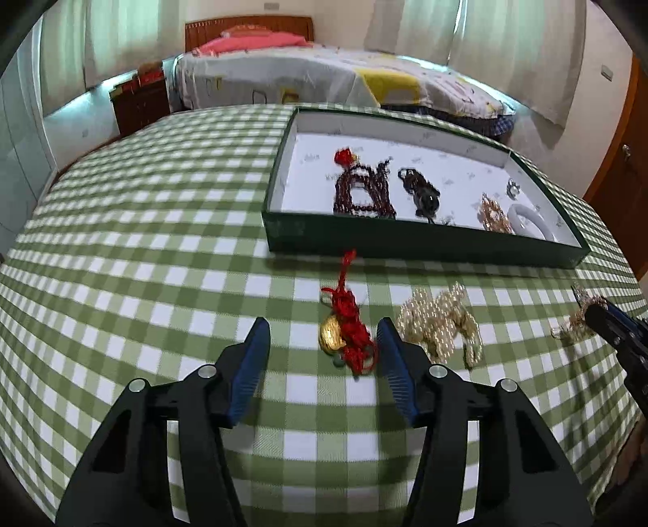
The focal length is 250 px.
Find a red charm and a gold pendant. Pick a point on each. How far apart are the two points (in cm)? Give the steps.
Red charm: at (361, 352), depth ≈ 11.6 cm
Gold pendant: at (331, 341), depth ≈ 11.9 cm
Gap across the image ≈ 1.5 cm
Depth gap = 11.9 - 11.6 = 0.3 cm
Distance = √(gap across the image² + depth gap²) = √(1.5² + 0.3²) = 1.5 cm
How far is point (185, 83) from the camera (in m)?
1.194
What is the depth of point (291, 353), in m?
0.119
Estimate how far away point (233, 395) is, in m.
0.066
